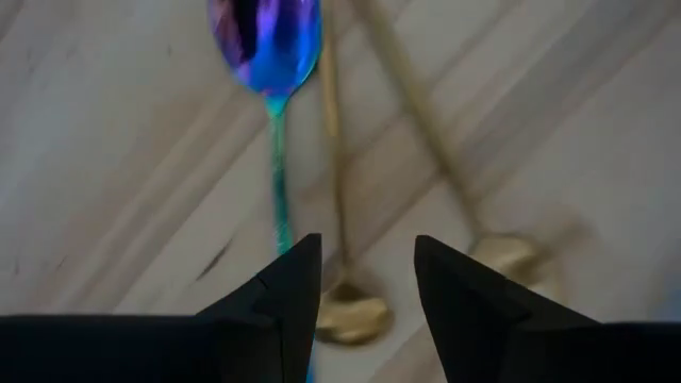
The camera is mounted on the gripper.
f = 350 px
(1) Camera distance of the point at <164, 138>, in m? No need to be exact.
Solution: 0.14 m.
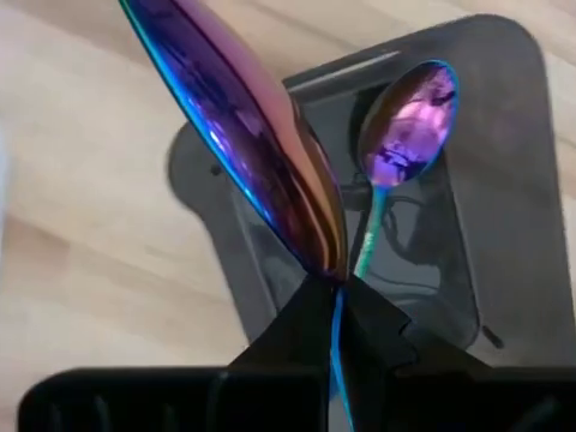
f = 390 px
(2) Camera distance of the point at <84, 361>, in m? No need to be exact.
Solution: 0.26 m.
